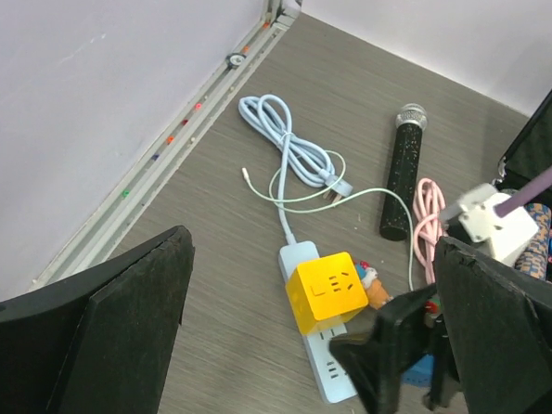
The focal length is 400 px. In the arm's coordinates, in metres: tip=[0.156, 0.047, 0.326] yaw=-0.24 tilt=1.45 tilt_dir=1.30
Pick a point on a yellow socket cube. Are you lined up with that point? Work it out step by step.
Yellow socket cube: pixel (326, 291)
Where the gripper would land if it went straight down: (246, 376)
Offset right in the picture ≈ 0.063 m
Offset up in the picture ≈ 0.066 m
Picture right, in the arm's axes = (cos(yaw), sin(yaw)) = (cos(-0.24), sin(-0.24)) = (0.971, -0.238)
Picture up, in the arm's axes = (-sin(yaw), cos(yaw)) = (0.238, 0.971)
Move = offset right × picture right + offset up × picture up = 0.063 × (0.971, -0.238) + 0.066 × (0.238, 0.971) = (0.077, 0.049) m
Goal = tip + move = (0.156, 0.047) + (0.077, 0.049) = (0.233, 0.096) m
Distance to move = √(0.077² + 0.049²) = 0.091 m
Lined up (within 0.02 m)? 0.091 ≥ 0.02, so no
